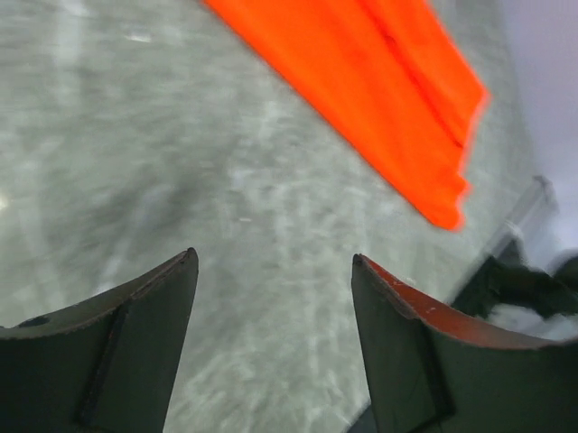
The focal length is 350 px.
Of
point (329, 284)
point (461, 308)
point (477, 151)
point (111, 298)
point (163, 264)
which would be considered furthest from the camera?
point (477, 151)

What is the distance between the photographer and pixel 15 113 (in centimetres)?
21.2

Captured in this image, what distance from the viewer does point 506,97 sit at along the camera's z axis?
0.596 m

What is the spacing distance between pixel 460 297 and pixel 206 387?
383 mm

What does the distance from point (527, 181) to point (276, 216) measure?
564mm

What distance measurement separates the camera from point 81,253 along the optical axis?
232 mm

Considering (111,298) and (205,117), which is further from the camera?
(205,117)

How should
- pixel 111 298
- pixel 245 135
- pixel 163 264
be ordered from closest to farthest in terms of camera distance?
pixel 111 298 → pixel 163 264 → pixel 245 135

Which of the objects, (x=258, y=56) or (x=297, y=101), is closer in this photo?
(x=258, y=56)

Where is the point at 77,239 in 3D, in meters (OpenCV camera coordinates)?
(-0.139, 0.014, 0.231)

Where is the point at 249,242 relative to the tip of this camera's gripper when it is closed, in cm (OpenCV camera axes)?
(-2.7, 0.3, 15.6)

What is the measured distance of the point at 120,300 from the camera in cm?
9.1

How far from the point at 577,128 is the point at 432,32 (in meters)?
0.371

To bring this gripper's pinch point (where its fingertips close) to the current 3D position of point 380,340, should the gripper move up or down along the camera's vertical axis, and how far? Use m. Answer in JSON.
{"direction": "down", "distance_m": 0.018}

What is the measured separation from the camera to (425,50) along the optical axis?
17.49 inches

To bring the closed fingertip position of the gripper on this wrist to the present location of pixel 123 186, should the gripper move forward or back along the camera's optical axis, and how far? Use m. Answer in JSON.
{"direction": "forward", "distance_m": 0.098}

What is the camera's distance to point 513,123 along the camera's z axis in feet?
2.010

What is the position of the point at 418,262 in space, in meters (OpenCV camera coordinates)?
(0.166, 0.055, 0.448)

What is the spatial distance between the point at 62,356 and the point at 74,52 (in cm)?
23.7

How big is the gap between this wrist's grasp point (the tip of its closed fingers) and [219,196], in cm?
15.3

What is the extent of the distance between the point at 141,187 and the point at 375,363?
0.682 feet

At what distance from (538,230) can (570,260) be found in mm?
235

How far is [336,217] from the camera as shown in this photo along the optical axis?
36.5 centimetres

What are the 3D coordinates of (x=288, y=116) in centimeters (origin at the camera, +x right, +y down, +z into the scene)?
(0.1, -9.5, 33.0)

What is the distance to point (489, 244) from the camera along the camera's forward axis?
1.834 feet

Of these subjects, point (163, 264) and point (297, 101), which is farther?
point (297, 101)

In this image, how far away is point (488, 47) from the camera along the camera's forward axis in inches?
22.09
